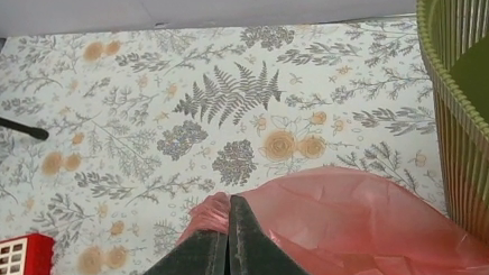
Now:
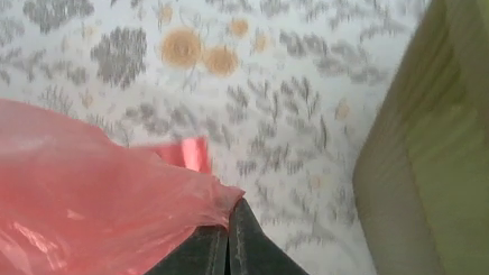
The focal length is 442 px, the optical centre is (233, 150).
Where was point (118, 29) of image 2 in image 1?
[228, 144]
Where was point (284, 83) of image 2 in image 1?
[366, 150]
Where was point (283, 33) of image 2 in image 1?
[355, 112]
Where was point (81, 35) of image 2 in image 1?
[202, 155]
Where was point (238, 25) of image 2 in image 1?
[318, 116]
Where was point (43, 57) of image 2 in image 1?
[178, 178]
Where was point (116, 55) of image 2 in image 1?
[231, 163]
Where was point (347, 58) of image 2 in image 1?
[412, 118]
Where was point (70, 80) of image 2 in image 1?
[201, 189]
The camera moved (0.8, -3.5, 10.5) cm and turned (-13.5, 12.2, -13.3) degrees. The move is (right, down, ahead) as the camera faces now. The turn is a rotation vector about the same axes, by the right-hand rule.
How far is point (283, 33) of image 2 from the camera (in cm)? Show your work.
Same point in image 1: (355, 112)
Lens distortion: small
With the camera's turn undone = (355, 112) rotated by (13.5, -12.2, 13.3) degrees = (279, 26)
Parallax in y = 26 - 33 = -7 px, too small to triangulate
Estimated depth ~ 41.5 cm
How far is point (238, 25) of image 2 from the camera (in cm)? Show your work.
Same point in image 1: (318, 116)
Lens distortion: small
With the camera's turn undone = (318, 116) rotated by (13.5, -12.2, 13.3) degrees = (243, 20)
Parallax in x = 243 - 238 = 5 px, too small to triangulate
Estimated depth ~ 42.1 cm
